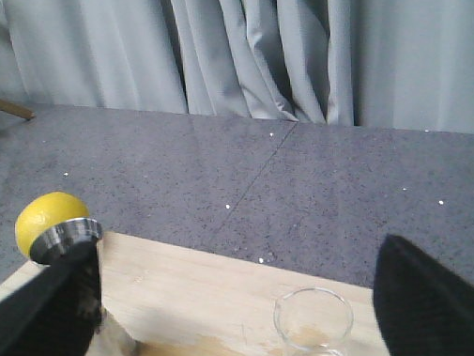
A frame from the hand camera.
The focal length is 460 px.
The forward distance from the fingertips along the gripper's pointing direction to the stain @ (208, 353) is 170 mm.
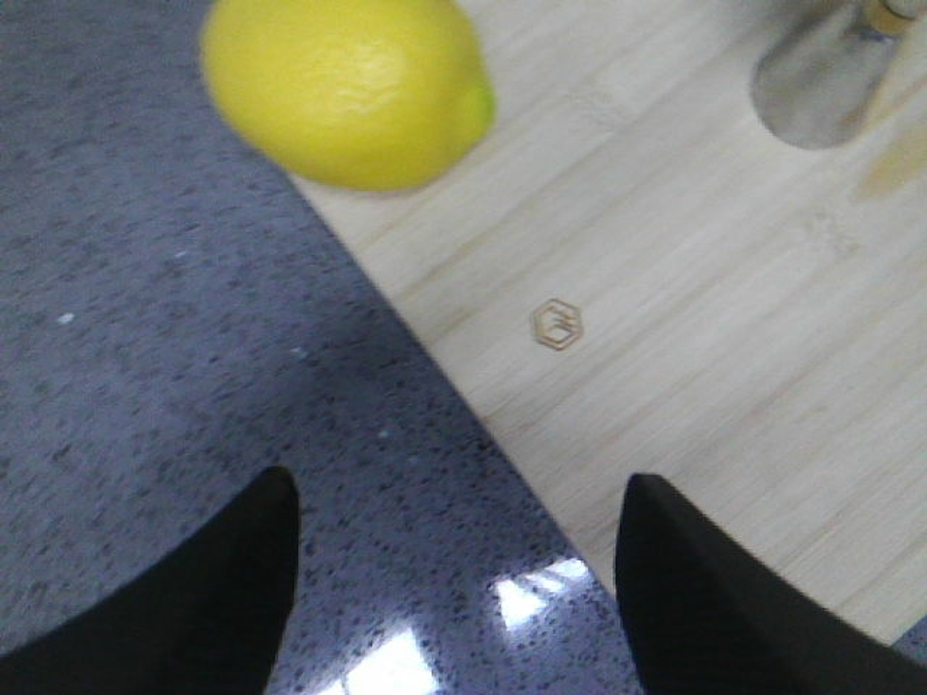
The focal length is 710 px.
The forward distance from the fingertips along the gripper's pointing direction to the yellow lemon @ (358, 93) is 99 mm.
